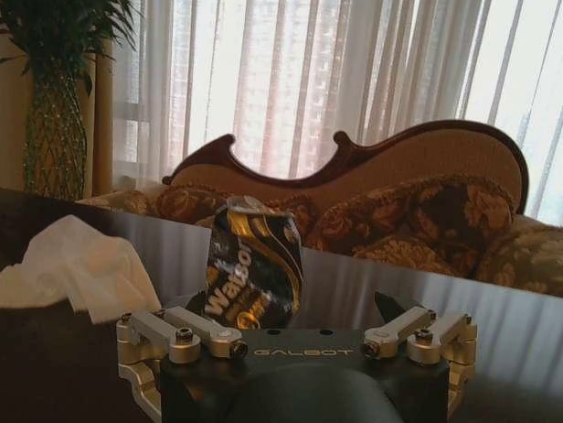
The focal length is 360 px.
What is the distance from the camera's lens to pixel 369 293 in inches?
14.76

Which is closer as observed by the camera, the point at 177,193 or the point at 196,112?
the point at 177,193

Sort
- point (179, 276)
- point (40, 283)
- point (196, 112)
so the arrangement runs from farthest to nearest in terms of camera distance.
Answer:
1. point (196, 112)
2. point (179, 276)
3. point (40, 283)

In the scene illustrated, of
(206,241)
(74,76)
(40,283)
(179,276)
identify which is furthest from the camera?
(74,76)

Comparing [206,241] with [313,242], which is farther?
[313,242]

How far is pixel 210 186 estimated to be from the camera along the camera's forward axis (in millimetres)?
1720

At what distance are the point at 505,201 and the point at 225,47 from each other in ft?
5.97

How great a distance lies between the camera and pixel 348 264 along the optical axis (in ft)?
1.46

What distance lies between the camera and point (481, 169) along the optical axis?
1.47 metres

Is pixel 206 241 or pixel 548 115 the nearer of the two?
pixel 206 241

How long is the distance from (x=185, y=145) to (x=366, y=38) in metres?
1.32

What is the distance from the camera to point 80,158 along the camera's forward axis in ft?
6.33

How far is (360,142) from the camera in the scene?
2155 millimetres

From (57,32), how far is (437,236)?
1.92 metres

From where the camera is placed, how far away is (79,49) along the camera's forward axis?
176.7cm

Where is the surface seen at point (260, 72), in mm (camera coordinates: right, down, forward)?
(-136, -870, 2250)

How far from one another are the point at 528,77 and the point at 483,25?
372 mm

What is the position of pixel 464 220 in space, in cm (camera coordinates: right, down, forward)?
(66.1, 3.2, 130.0)

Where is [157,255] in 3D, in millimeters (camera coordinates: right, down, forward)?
(-141, 50, 402)

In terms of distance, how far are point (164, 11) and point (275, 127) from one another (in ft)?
3.48

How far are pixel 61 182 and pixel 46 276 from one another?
1.89 m

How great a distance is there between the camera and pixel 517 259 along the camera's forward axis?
1.12 meters

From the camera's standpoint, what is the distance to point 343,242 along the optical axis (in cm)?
139.4
